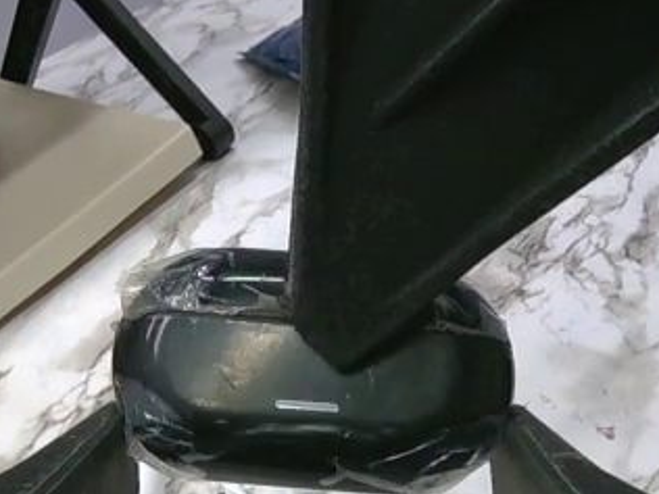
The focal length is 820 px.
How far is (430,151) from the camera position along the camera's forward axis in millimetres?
109

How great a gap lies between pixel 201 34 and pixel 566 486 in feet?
2.243

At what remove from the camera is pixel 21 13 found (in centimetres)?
59.2

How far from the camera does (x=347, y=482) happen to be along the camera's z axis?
0.124 metres

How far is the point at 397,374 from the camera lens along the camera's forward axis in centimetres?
12.1

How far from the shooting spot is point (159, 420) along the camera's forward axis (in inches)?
4.78

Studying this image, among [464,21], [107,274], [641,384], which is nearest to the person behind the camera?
[464,21]

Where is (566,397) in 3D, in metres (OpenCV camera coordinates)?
(0.106, 0.067, 0.359)

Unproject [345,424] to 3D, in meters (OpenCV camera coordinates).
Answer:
(0.002, 0.026, 0.120)

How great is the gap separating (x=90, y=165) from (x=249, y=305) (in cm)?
42.2

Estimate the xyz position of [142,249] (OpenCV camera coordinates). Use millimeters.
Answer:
(-112, 2, 497)

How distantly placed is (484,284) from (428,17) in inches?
13.08

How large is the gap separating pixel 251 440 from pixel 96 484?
24 mm

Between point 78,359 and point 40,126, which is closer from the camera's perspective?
point 78,359

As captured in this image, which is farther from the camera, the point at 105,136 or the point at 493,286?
the point at 105,136

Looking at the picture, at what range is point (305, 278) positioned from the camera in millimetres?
119

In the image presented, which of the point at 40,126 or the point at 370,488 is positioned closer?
the point at 370,488

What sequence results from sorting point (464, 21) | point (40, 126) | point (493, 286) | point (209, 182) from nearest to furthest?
point (464, 21) < point (493, 286) < point (209, 182) < point (40, 126)

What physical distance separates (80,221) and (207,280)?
37.3 centimetres

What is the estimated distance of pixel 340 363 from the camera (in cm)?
12.1

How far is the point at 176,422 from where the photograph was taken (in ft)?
0.397

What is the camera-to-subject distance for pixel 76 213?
0.479m
